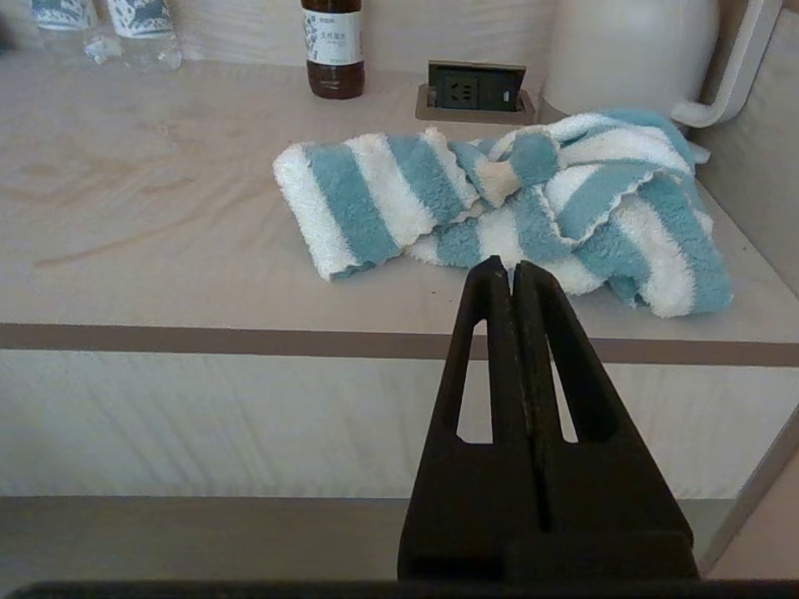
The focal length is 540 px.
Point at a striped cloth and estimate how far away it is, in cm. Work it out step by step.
Pixel: (568, 196)
Edge pixels: (308, 245), (703, 207)
Apparent span = √((703 - 308)² + (245 - 207)²) = 397 px
Physical span ≈ 27.1 cm
Depth = focal length · physical span / apparent span = 540 · 27.1 / 397 = 36.9 cm
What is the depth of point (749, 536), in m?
0.475
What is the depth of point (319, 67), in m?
0.646
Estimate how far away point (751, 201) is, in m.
0.446
